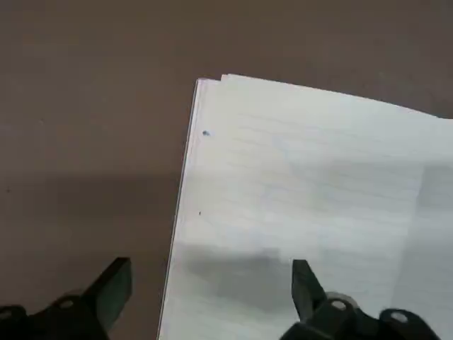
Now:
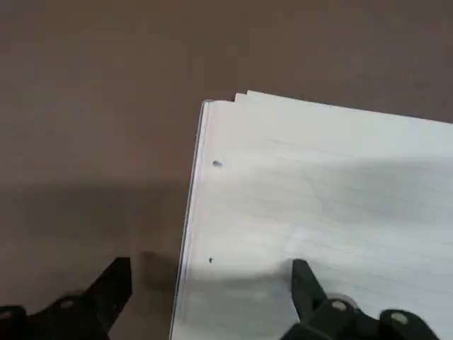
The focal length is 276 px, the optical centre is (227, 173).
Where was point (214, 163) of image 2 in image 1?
[203, 133]
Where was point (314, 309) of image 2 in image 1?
on the gripper
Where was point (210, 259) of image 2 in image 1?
[200, 211]
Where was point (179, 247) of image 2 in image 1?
[175, 201]
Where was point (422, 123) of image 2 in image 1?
[373, 102]
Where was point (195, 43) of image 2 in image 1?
[190, 31]
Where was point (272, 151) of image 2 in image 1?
[252, 123]
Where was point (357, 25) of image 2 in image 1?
[325, 20]
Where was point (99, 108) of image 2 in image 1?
[109, 85]
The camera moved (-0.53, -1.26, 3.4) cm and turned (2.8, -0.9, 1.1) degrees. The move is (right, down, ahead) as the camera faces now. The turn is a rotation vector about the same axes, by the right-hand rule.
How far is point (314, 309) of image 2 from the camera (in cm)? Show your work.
Match in image 1: it moves with the camera, so can't triangulate
Estimated depth ~ 10.5 cm
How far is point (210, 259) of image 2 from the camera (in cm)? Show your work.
Match in image 1: (200, 211)
Lens distortion: small
Without the rotation = (200, 211) rotated by (-2.8, 0.9, -1.1) degrees = (205, 225)
Parallax in y = 225 - 259 = -34 px
Pixels from centre = 225 - 173 = 52 px
Depth = (focal length * move down - pixels from centre * move ahead) / parallax = (276 * (-1.26) - 52 * 3.4) / (-34) = (-347.76 - 176.8) / (-34) = -524.56 / (-34) = 15.4 cm
